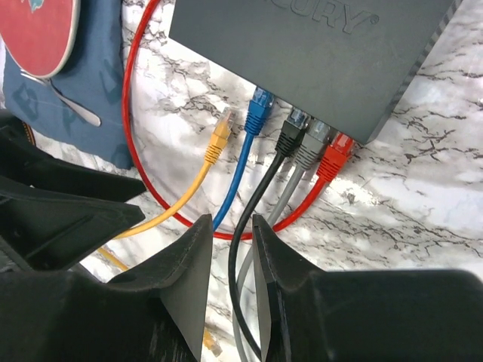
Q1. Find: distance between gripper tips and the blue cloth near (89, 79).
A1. 25.8 cm.

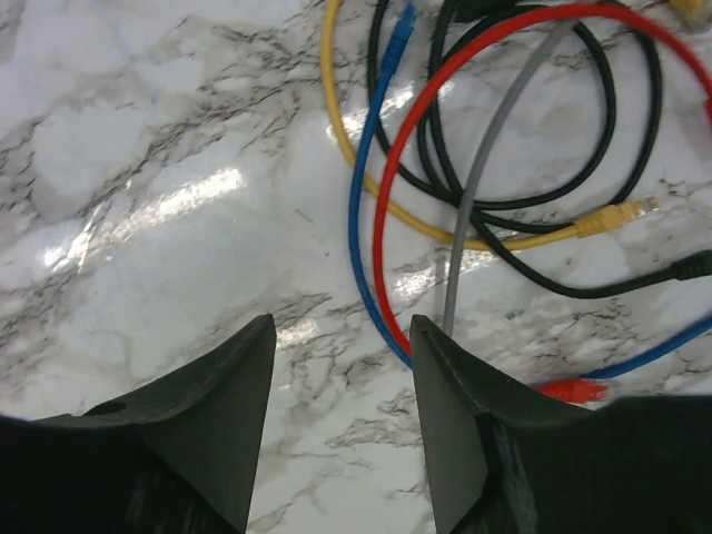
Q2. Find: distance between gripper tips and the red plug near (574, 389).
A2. 18.3 cm.

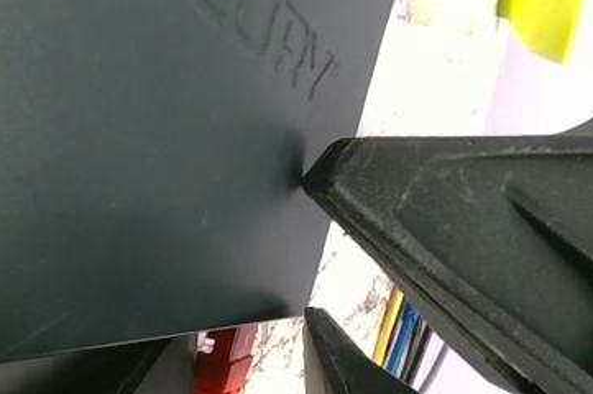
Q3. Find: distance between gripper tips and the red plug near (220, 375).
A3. 1.2 cm.

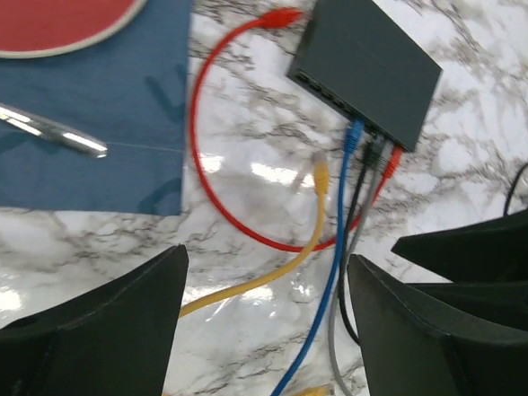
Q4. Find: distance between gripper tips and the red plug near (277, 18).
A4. 23.5 cm.

